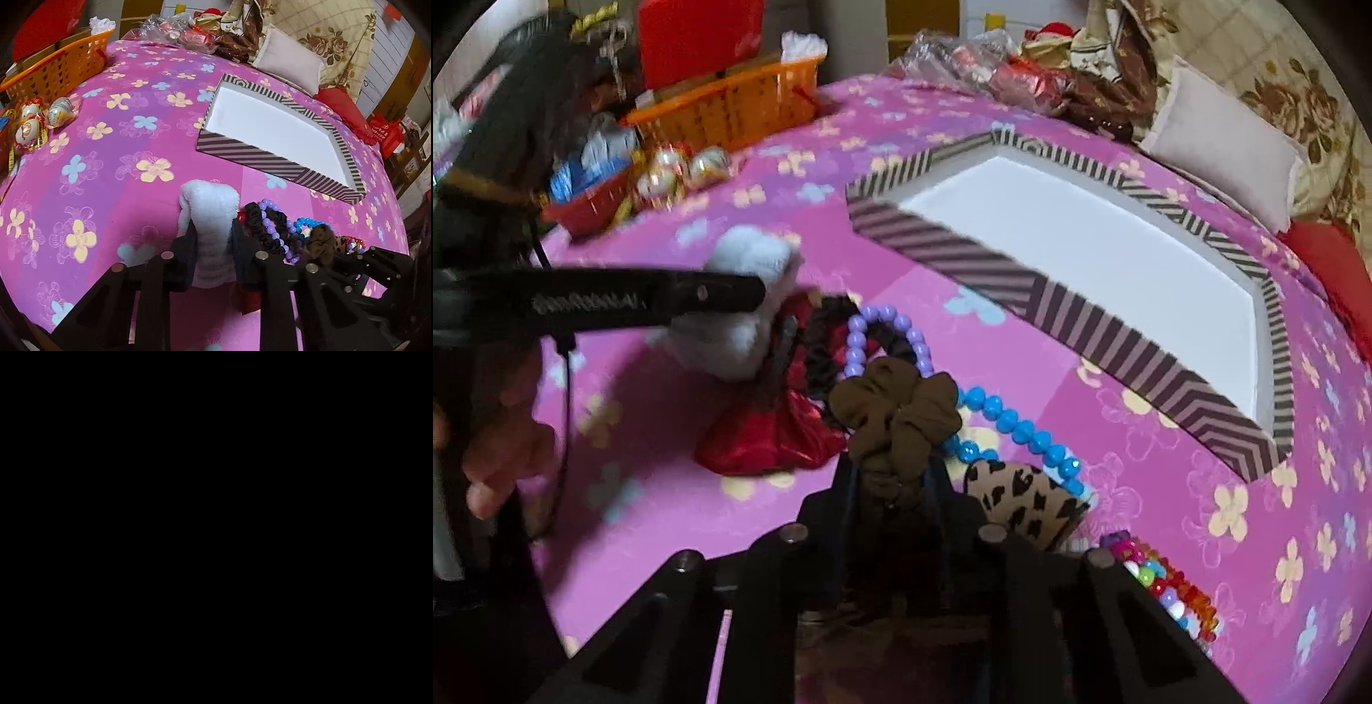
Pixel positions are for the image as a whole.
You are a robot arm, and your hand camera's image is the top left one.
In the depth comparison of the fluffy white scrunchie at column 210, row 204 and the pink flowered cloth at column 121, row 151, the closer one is the fluffy white scrunchie.
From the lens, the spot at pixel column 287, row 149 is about 27 cm away.
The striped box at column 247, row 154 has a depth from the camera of 20 cm.
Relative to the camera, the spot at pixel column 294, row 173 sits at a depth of 21 cm.
